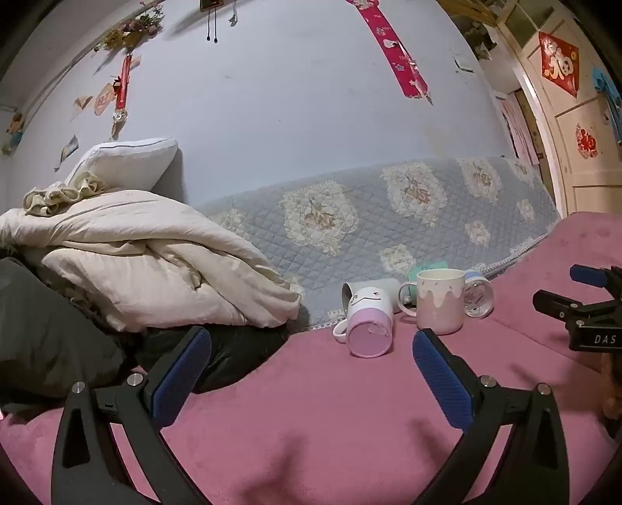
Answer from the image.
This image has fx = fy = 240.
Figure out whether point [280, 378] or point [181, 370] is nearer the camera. point [181, 370]
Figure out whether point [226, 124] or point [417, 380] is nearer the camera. point [417, 380]
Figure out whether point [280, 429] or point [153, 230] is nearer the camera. point [280, 429]
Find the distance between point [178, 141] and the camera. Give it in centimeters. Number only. 67.8
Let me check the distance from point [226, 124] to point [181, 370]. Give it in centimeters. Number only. 81.5
